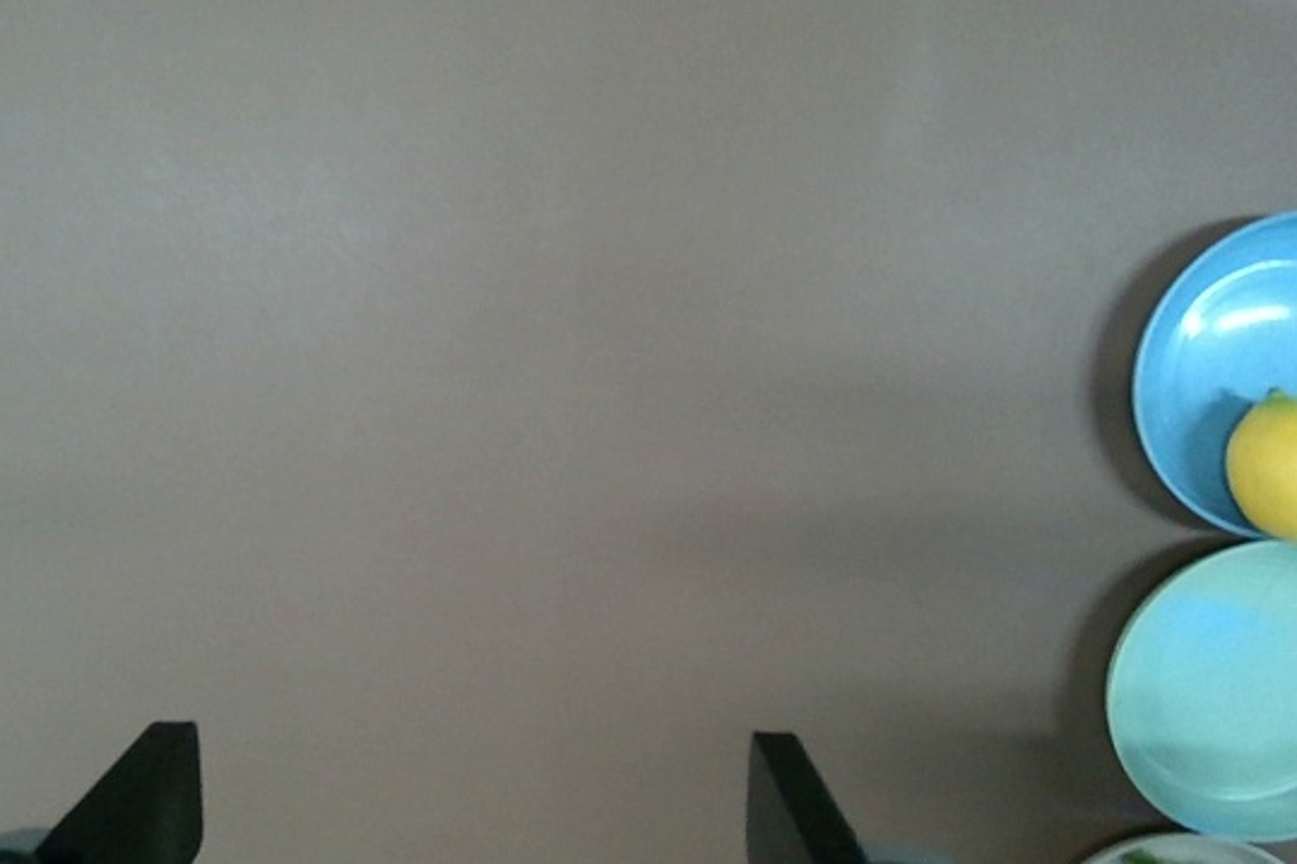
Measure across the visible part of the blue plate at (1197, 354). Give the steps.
Real span ~ 17.0 cm
Edge pixels: (1213, 244), (1213, 525)
Apparent span = 525 - 244 = 281 px
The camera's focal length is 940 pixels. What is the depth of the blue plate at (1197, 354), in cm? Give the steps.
Distance = focal length * real span / apparent span = 940 * 17.0 / 281 = 56.9 cm
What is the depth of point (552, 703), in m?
0.61
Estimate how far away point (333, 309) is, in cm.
58.3
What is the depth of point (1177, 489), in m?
0.56
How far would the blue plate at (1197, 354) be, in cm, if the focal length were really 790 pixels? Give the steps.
Distance = focal length * real span / apparent span = 790 * 17.0 / 281 = 47.8 cm
